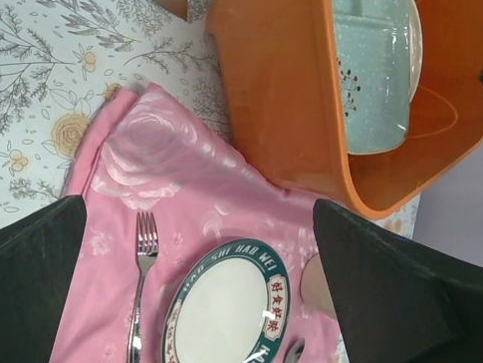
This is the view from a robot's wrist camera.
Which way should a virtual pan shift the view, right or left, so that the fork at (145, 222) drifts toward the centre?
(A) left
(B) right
(A) left

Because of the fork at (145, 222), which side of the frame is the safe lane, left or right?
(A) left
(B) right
(B) right

